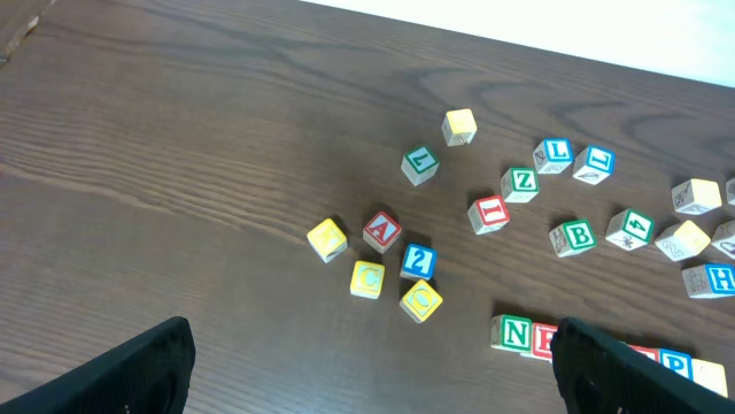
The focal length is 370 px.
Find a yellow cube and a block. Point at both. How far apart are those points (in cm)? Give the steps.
Yellow cube: at (422, 299), depth: about 36.2 cm
Block: at (595, 159), depth: about 42.6 cm
Gap across the image: about 25.4 cm
Depth gap = 42.6 - 36.2 = 6.4 cm
Total distance = sqrt(gap across the image^2 + depth gap^2) = sqrt(25.4^2 + 6.4^2) = 26.2 cm
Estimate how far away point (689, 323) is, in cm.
39.2
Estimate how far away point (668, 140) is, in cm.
47.5
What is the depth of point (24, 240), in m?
0.398
